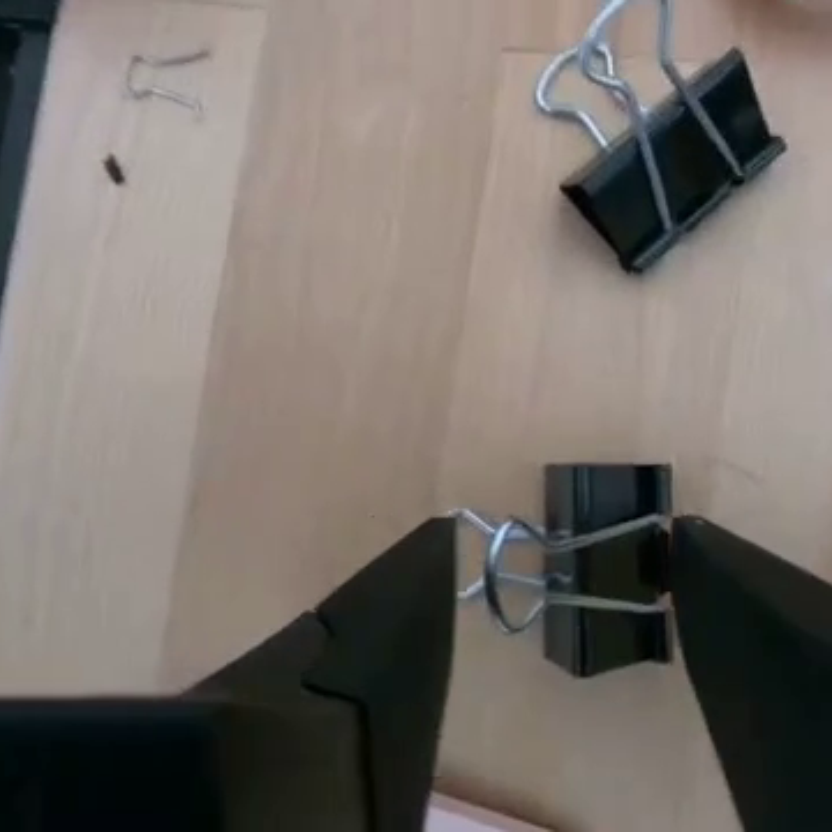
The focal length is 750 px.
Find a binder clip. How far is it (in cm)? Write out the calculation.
Pixel: (694, 149)
Edges: (563, 189), (713, 62)
Size in the image = √((713 - 563)² + (189 - 62)²) = 197 px
Actual size ≈ 3.1 cm
Depth = focal length × actual size / size in the image = 750 × 3.1 / 197 = 11.8 cm
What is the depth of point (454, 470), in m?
0.13
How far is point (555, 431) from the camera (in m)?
0.13
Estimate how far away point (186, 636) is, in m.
0.14
